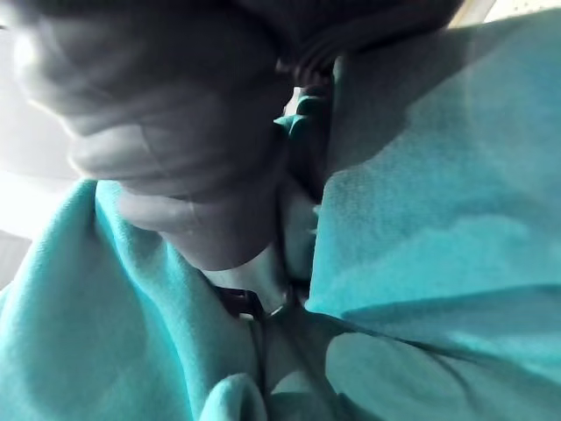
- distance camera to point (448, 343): 0.073 m
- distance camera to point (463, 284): 0.074 m
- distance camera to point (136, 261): 0.076 m
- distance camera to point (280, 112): 0.065 m
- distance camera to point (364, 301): 0.077 m
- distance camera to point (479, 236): 0.072 m
